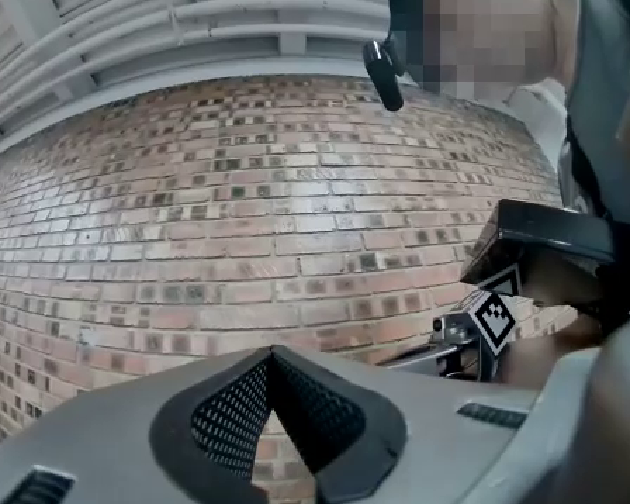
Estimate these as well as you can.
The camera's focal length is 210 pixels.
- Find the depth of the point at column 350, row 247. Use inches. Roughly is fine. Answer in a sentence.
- I'd say 23 in.
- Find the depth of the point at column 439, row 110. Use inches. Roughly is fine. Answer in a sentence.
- I'd say 38 in.
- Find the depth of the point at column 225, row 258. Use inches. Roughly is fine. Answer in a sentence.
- I'd say 20 in.
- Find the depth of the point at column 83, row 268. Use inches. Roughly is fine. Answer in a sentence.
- I'd say 16 in.
